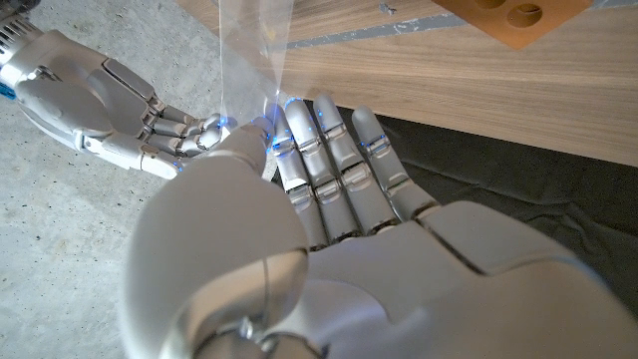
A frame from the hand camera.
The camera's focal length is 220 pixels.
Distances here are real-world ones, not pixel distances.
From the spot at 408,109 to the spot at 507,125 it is 6.8 in.
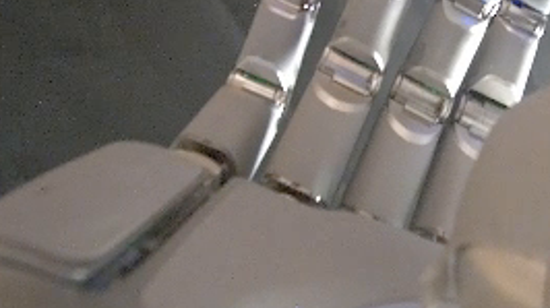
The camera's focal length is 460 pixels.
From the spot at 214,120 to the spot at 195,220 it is 1.8 in.
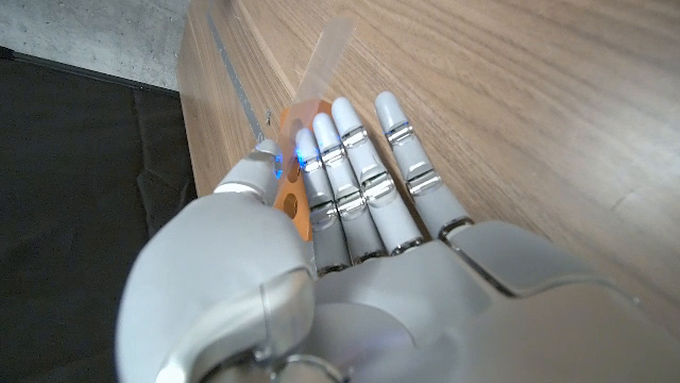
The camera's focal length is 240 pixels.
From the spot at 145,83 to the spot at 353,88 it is 30.5 in.
